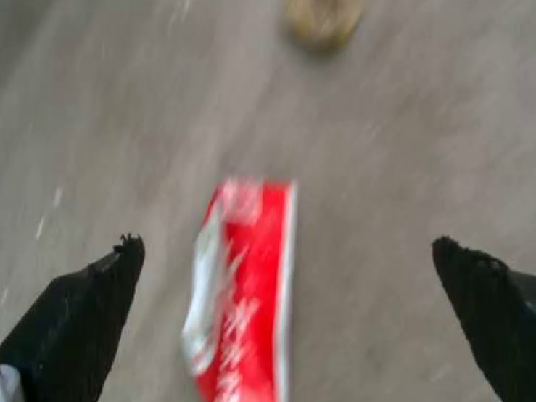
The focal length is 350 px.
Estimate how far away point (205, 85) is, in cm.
38.4
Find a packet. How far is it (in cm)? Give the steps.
Pixel: (242, 308)
Endpoints: (188, 309), (291, 314)
Apparent span = √((291 − 188)² + (314 − 309)²) = 103 px
True span ≈ 8.7 cm
Distance = focal length × true span ÷ apparent span = 350 × 8.7 ÷ 103 = 29.6 cm
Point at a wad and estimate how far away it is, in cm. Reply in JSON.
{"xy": [323, 14], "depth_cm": 35.3}
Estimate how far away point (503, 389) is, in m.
0.091
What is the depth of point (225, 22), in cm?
39.9
